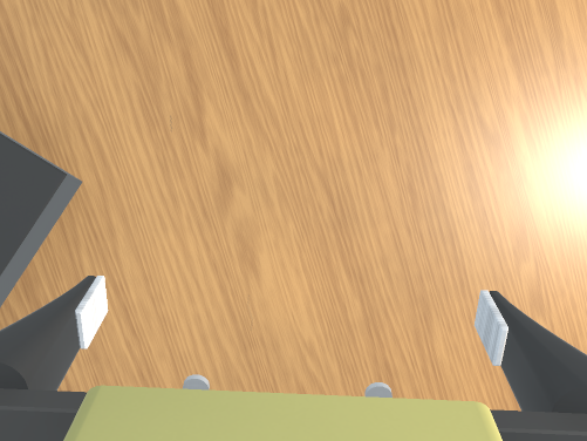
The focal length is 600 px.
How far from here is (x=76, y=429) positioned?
96 millimetres

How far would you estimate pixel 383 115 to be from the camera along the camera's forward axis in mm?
337

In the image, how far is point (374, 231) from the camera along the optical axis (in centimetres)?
33.8

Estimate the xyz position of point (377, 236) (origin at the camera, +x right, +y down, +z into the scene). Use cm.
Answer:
(4.7, 0.9, 33.8)

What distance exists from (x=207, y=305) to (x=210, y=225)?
4.2 centimetres

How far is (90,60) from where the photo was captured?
29.6cm

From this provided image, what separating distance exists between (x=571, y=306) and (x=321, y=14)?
0.229 m

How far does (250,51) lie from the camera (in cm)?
31.7

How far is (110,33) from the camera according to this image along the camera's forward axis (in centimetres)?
29.8

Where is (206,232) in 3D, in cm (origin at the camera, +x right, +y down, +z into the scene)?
(-4.5, 0.6, 31.3)

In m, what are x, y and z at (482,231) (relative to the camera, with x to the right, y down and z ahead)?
(0.110, 0.007, 0.355)

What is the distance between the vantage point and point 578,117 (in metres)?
0.370

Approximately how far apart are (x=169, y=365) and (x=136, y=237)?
0.068m

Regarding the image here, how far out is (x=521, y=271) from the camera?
1.190 feet

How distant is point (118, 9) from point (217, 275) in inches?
5.60

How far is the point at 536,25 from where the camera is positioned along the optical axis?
36.1cm

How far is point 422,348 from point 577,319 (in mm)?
104
